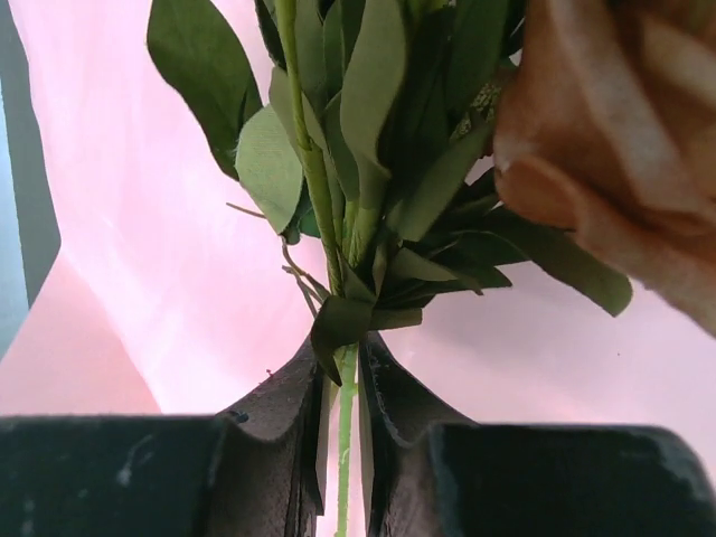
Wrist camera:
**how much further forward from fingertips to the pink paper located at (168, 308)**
8.7 centimetres.

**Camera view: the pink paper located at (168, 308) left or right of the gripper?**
Confirmed: left.

